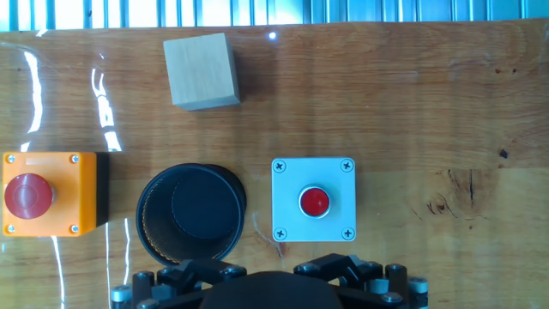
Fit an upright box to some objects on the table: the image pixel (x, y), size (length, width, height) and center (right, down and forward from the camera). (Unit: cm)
1. orange box with red button: [56, 194]; [7.5, 7.3, 8.9]; [-21.0, 3.6, 37.5] cm
2. black cup: [188, 211]; [8.8, 8.8, 9.6]; [-7.1, 5.2, 37.3] cm

